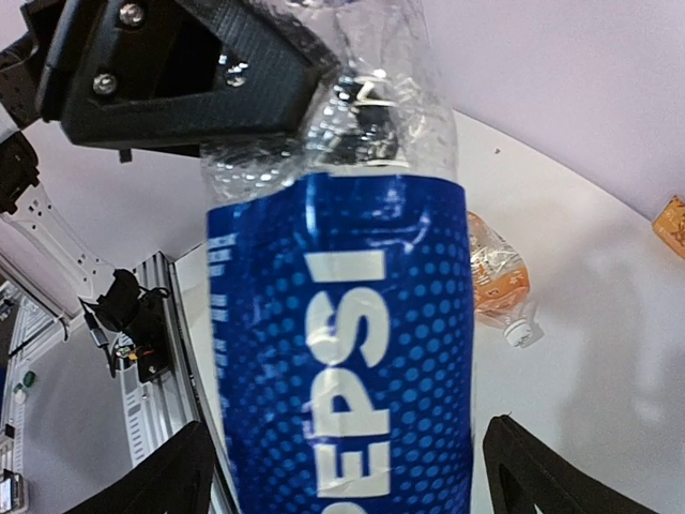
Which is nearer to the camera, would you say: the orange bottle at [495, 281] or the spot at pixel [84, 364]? The orange bottle at [495, 281]
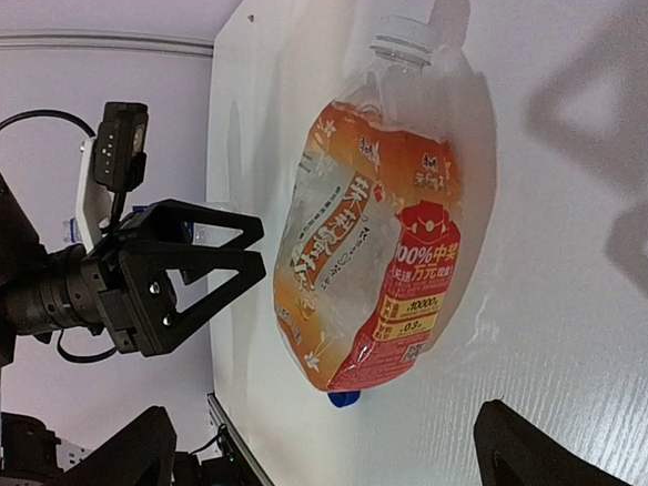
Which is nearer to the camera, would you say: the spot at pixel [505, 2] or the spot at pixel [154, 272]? The spot at pixel [505, 2]
